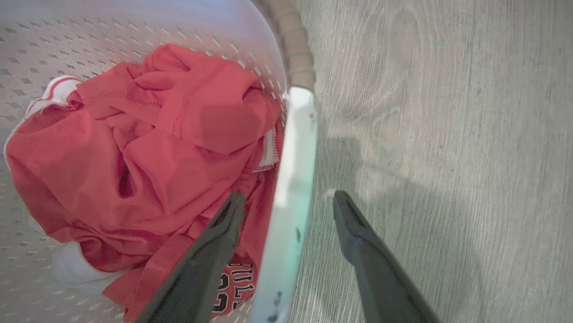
farther target (the surface at (139, 105), the surface at (458, 302)):
the surface at (458, 302)
deeper object, the surface at (224, 164) vs the surface at (435, 103):
the surface at (435, 103)
depth at the surface at (362, 187):
22.4cm
camera depth of the surface at (429, 119):
21.9cm
the surface at (224, 164) ↔ the surface at (402, 41) distance:
22.0cm
camera range to the surface at (402, 41):
22.7cm
the surface at (139, 105) / the surface at (458, 302) distance:
33.1cm
